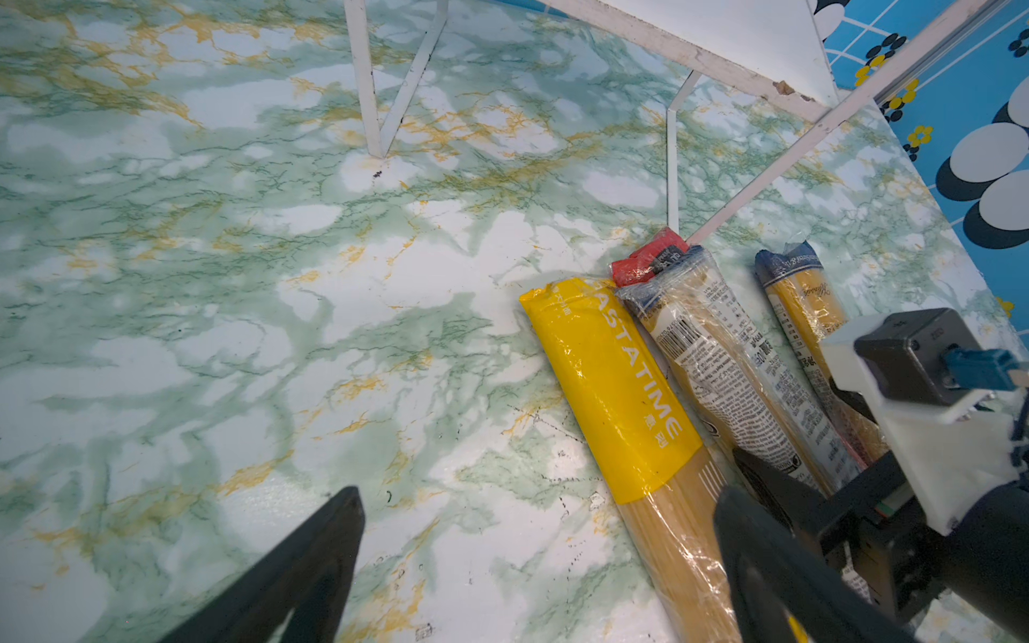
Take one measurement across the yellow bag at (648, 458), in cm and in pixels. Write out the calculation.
Real size ≈ 7.4 cm
Edges: (605, 479), (698, 435)
Apparent size = √((698 − 605)² + (479 − 435)²) = 103 px
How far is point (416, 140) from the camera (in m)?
0.322
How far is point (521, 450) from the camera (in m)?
0.248
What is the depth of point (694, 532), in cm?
22.8
